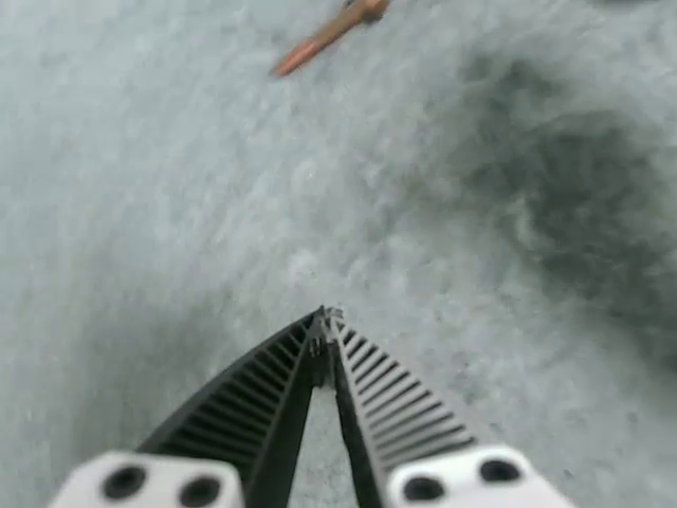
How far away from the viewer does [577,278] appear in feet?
0.797

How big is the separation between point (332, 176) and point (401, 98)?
5.6 centimetres

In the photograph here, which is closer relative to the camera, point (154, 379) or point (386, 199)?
point (386, 199)

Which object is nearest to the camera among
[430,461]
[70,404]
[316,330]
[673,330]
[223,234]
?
[430,461]

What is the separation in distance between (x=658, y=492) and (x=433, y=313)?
0.142m

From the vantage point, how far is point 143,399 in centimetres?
31.4

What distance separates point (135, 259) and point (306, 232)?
0.386 feet

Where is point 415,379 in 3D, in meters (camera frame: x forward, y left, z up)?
(0.099, -0.016, -0.026)

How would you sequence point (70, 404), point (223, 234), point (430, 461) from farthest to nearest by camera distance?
point (70, 404) > point (223, 234) > point (430, 461)

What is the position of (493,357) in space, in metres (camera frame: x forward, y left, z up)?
(0.257, -0.083, -0.055)

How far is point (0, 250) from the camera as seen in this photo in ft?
1.109

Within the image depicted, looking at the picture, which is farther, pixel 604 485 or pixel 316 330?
pixel 604 485

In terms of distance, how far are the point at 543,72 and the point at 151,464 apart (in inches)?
9.73

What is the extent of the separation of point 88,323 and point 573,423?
303 millimetres

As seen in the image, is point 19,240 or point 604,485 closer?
point 604,485

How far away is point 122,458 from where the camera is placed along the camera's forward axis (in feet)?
0.255

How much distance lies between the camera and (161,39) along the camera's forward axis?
29.6 cm

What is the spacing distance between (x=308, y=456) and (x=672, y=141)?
25.6 cm

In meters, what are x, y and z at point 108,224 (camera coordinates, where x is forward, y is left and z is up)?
(0.314, 0.150, 0.020)

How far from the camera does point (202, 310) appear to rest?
0.983 ft

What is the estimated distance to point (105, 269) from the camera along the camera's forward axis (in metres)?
0.317

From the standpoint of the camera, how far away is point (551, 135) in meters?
0.243

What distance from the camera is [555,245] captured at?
0.803 ft
